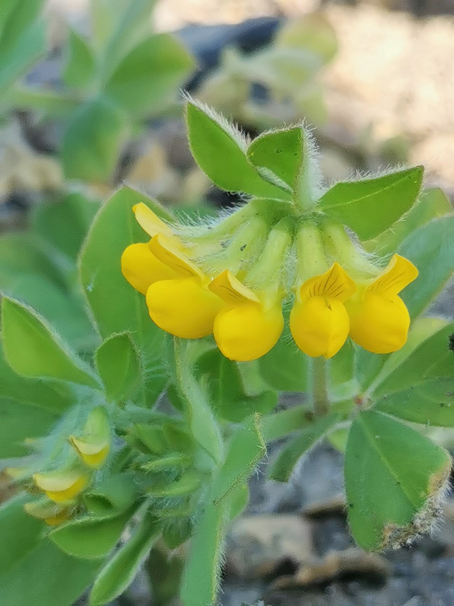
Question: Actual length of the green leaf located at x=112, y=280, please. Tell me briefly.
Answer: Somewhere around 0.019 m.

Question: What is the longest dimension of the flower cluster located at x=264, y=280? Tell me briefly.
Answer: Estimated 0.023 m.

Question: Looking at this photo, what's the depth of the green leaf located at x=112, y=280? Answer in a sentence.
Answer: Its depth is about 0.104 m.

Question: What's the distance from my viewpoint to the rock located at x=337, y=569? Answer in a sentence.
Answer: Its depth is about 0.115 m.

